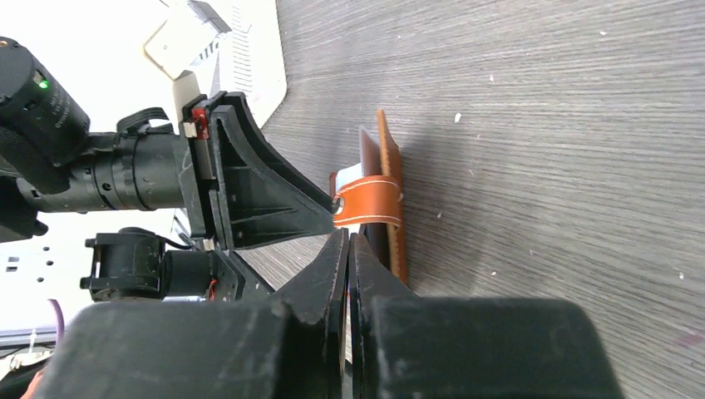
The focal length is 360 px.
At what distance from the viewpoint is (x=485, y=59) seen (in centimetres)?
21.4

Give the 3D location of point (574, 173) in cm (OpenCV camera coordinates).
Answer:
(10.3, -1.3, 16.7)

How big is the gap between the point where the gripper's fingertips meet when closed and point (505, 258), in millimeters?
92

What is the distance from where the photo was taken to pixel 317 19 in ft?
1.254

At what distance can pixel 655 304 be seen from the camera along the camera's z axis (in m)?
0.139

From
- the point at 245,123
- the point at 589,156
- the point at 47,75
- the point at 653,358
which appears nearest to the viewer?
the point at 653,358

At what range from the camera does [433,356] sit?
31 millimetres

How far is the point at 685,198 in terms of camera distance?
136mm

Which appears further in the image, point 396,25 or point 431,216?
point 396,25

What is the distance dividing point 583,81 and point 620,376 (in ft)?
0.429

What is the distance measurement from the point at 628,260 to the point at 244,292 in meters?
0.388

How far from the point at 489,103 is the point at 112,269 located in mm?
424

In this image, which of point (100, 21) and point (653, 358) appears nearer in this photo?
point (653, 358)

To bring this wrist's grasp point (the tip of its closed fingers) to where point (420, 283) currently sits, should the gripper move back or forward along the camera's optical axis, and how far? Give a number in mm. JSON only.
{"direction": "forward", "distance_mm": 80}

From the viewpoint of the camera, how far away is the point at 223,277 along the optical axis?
47.0cm

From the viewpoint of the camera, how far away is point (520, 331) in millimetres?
32

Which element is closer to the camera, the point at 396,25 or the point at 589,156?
the point at 589,156

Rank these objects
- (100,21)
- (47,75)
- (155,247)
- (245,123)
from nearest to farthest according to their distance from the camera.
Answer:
(47,75) → (245,123) → (155,247) → (100,21)

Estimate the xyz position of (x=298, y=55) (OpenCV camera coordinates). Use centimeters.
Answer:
(-6.3, -16.4, 40.4)

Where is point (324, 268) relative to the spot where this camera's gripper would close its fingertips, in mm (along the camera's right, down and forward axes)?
(-5, 2, -49)

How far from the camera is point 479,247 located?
0.201 meters

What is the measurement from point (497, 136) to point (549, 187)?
0.137 feet

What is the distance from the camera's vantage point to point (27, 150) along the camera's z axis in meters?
0.191

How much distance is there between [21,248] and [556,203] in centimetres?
49.8

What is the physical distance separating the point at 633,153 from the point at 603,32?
61mm

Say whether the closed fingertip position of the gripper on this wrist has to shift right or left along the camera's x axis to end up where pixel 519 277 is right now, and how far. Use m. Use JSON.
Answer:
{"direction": "right", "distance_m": 0.086}

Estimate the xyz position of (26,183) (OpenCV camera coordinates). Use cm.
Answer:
(-20.8, -1.1, 22.5)
